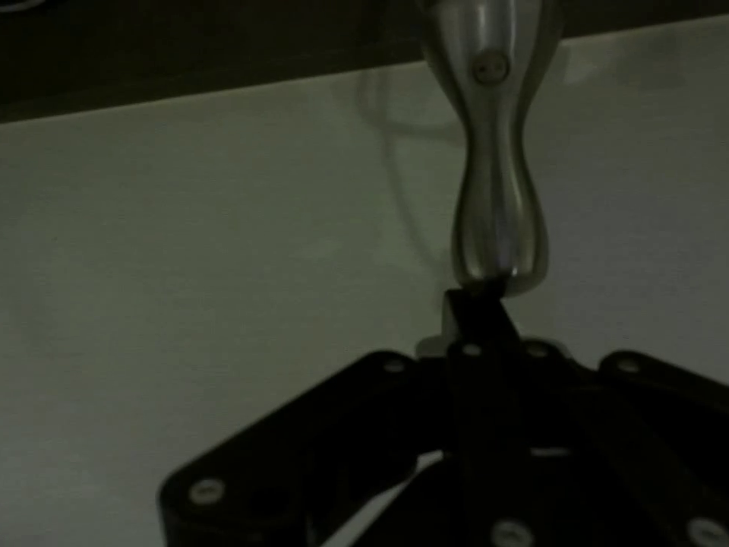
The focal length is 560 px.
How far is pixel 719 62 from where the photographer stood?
0.264 m

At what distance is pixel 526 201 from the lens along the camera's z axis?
0.517 ft

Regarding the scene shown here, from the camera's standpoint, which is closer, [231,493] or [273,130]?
[231,493]

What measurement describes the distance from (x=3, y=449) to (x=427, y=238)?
29.8 cm

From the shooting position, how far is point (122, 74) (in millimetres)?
338

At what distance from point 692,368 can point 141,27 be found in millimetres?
353

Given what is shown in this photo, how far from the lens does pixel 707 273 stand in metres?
0.265

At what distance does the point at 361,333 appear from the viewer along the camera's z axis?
30.9 centimetres

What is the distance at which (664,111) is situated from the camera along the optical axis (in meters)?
0.271

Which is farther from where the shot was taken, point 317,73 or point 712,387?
point 317,73

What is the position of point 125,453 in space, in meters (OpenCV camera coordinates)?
(-0.143, 0.108, 0.338)

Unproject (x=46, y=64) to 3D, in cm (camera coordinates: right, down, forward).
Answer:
(-19.6, -12.9, 34.8)

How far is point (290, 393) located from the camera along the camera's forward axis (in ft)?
1.041

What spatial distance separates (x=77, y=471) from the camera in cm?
34.4

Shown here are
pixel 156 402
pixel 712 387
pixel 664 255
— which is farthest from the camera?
pixel 156 402

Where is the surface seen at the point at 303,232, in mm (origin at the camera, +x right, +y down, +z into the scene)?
(-35, -23, 322)

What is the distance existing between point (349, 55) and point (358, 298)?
134mm

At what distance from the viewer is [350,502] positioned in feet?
0.368

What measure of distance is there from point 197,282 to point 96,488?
0.456 ft

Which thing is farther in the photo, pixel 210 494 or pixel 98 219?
pixel 98 219

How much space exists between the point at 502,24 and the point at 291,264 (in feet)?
0.619

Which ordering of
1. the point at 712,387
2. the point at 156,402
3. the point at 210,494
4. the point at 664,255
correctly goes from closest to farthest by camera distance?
1. the point at 210,494
2. the point at 712,387
3. the point at 664,255
4. the point at 156,402

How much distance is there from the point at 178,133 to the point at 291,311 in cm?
13.1
